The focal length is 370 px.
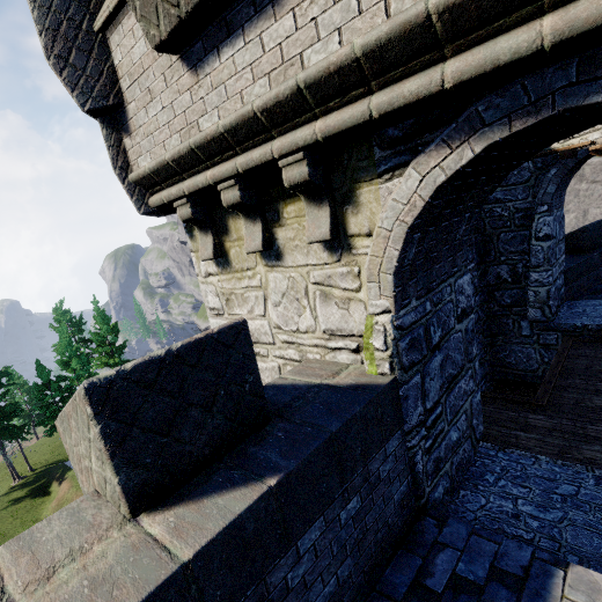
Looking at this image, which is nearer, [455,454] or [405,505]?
[405,505]

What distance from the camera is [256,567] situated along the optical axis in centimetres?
230

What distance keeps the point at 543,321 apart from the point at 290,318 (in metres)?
8.46

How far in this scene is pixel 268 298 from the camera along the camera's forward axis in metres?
4.84

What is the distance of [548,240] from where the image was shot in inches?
371

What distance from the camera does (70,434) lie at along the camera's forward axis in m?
2.76

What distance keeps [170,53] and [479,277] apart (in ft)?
30.4

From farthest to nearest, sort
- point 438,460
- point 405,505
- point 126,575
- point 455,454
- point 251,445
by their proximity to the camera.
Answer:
point 455,454 → point 438,460 → point 405,505 → point 251,445 → point 126,575

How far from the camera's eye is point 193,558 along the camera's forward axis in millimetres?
1965

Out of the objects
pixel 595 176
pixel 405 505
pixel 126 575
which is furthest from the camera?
pixel 595 176

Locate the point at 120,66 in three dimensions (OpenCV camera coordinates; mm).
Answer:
(-2225, -2865, 4680)

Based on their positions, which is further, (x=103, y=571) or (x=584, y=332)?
(x=584, y=332)

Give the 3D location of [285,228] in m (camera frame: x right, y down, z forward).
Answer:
(-0.19, -0.81, 4.31)

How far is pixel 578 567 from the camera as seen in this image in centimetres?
317

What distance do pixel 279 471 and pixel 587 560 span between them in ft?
11.5

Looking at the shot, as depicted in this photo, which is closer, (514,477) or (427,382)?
(427,382)

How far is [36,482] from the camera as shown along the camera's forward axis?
2849 cm

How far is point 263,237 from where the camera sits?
4.40m

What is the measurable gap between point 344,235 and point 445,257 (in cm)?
140

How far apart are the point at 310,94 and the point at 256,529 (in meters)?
3.27

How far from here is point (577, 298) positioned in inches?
453

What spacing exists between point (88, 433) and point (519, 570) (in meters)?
3.80

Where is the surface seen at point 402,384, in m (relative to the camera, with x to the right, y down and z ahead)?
(1.03, 0.87, 3.76)
